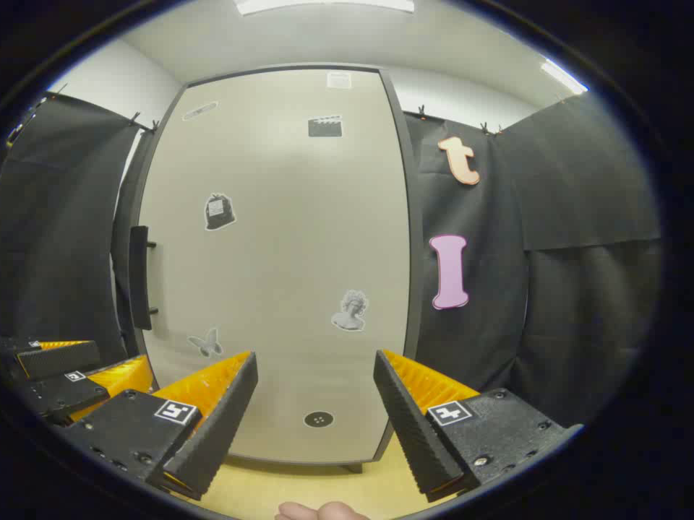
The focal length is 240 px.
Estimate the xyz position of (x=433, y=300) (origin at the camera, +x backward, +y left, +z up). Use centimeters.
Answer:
(-71.4, -28.6, -14.8)

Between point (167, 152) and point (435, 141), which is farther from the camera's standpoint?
point (435, 141)

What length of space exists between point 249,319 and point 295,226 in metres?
0.13

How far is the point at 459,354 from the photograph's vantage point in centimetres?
70.4

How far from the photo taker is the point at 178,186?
9.14 inches

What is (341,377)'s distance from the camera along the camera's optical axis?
0.24 meters

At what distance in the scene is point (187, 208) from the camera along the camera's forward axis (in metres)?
0.23

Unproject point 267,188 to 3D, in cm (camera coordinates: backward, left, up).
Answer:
(-24.6, 8.9, 9.5)

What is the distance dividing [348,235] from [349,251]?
0.068 feet

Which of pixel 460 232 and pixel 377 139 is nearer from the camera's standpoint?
pixel 377 139

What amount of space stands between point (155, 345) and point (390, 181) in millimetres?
398

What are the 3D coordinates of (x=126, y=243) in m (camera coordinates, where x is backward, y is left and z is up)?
(-0.653, 0.936, 0.094)

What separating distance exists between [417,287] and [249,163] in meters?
0.26

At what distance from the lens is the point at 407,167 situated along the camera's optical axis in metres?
0.26

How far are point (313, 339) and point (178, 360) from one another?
19.2cm

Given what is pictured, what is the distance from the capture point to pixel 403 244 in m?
0.26

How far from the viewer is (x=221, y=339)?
23.1 cm

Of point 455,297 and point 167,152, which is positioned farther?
point 455,297

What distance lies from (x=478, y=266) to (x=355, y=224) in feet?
2.18

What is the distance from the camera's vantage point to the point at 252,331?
236 millimetres

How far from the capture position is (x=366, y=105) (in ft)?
0.88
